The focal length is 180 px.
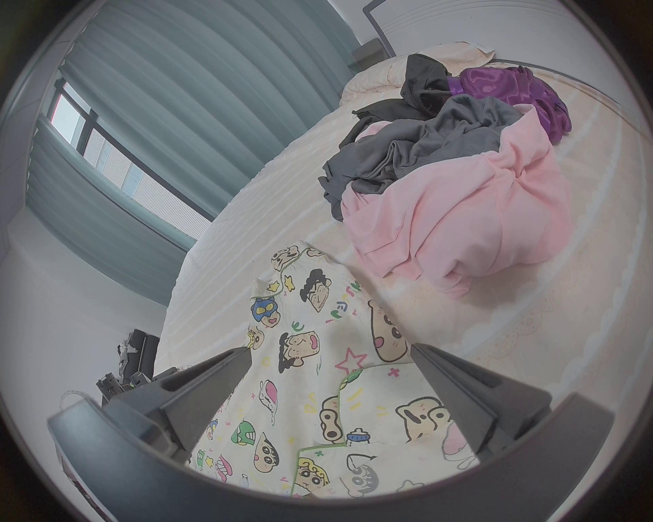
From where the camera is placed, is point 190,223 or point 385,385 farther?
point 190,223

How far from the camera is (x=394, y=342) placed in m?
0.127

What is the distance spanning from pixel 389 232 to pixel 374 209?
35 millimetres

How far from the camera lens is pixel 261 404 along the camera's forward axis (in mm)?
174

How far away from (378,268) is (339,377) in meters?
0.105

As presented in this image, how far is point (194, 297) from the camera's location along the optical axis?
0.531 m

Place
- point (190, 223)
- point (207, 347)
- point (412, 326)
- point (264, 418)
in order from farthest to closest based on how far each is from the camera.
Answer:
point (190, 223) → point (207, 347) → point (264, 418) → point (412, 326)

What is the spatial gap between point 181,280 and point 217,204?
72.3 cm

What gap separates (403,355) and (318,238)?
201 millimetres

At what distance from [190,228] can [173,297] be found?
868 mm

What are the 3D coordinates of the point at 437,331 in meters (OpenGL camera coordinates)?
(0.093, -0.058, -0.125)

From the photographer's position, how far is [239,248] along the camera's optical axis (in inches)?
18.38

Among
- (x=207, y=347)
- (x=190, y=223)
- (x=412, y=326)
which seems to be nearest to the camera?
(x=412, y=326)

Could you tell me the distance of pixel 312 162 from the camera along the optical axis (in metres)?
0.474

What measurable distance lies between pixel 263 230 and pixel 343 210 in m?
0.255

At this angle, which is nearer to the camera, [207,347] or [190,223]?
[207,347]

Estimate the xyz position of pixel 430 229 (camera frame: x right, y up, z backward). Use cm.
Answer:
(7.9, 2.4, -12.0)

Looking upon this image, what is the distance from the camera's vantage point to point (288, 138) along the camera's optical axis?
1091 millimetres

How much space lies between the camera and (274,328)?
0.698 feet

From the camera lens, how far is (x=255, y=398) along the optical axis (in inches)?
7.22

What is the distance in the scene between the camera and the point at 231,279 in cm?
40.0

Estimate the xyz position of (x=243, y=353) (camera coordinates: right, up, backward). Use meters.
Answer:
(-0.044, -0.048, -0.082)

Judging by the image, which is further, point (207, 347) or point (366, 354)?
point (207, 347)
